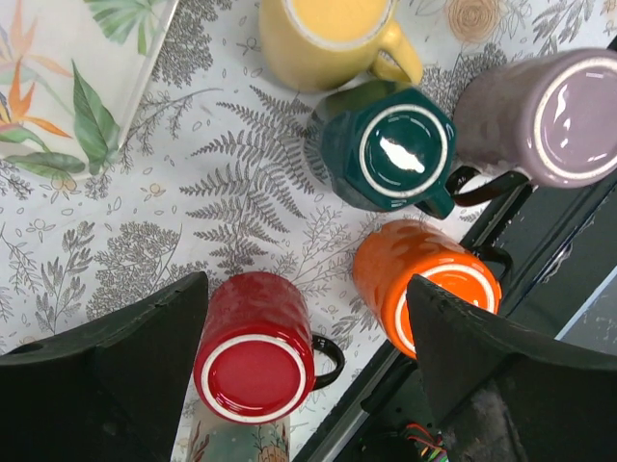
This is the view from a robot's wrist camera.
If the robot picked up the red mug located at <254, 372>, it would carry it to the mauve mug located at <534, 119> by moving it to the right in the frame.
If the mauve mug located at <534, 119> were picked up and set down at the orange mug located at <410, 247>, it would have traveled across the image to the left.
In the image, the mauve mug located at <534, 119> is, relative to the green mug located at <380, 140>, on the right.
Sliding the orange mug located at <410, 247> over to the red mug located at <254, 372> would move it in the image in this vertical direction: down.
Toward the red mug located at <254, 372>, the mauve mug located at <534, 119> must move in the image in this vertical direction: down.
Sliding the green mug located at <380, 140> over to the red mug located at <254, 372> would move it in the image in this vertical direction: down.
